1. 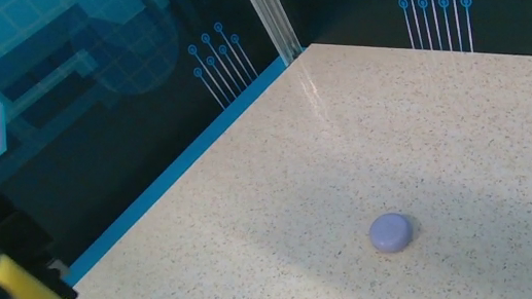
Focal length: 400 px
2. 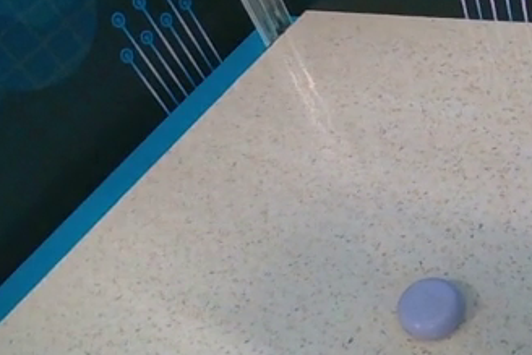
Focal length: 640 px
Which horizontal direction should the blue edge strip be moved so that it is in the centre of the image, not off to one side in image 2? Right
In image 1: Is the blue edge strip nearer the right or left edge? Left
